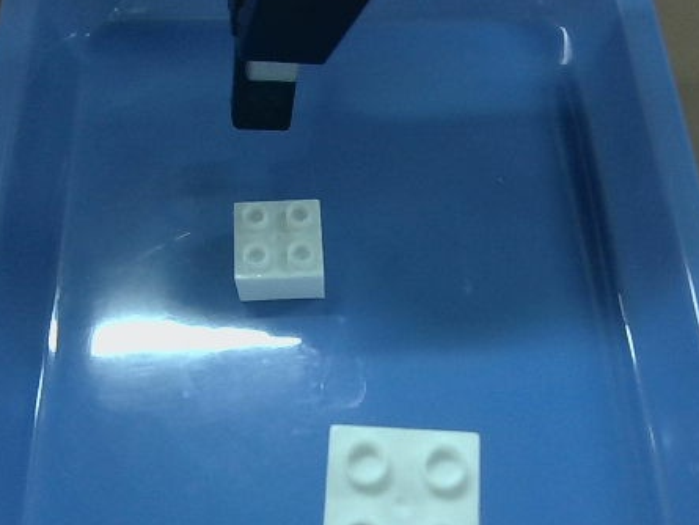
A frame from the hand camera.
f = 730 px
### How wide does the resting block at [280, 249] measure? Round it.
3 cm

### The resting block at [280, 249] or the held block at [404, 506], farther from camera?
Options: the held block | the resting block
the resting block

